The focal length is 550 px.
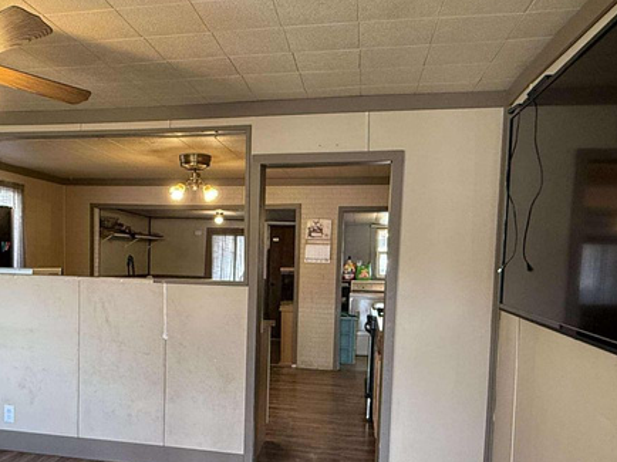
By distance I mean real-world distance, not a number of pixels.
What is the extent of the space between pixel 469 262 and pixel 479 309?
0.99 ft

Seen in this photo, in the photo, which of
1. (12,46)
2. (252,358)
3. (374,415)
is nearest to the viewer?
(12,46)

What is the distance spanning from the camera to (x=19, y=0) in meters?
2.27

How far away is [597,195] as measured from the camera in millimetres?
1900

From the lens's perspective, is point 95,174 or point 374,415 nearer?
point 374,415

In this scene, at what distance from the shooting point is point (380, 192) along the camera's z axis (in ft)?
22.6

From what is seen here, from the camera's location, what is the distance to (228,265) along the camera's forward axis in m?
9.05

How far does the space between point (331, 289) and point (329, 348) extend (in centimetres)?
80

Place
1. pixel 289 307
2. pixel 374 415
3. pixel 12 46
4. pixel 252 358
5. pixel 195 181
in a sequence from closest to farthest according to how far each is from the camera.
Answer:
pixel 12 46 < pixel 252 358 < pixel 374 415 < pixel 195 181 < pixel 289 307

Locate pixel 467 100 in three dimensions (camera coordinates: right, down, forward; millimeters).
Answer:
(927, -770, 3708)

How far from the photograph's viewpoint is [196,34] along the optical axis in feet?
8.89

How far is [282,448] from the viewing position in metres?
4.27

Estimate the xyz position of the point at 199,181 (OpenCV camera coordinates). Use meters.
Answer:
(-1.25, -0.52, 6.03)

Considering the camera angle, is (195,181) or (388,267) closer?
(388,267)

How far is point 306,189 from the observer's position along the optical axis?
6.94 m

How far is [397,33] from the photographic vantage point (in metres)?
2.78

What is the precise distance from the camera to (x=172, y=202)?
7.30 metres

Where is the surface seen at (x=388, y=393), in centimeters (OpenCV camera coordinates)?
(50, 110, 364)

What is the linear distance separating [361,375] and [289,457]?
3.08 meters

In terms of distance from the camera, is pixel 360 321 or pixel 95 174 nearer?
pixel 95 174

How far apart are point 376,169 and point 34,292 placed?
3799 millimetres

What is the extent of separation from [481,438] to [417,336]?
29.9 inches

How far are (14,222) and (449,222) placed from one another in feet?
16.4
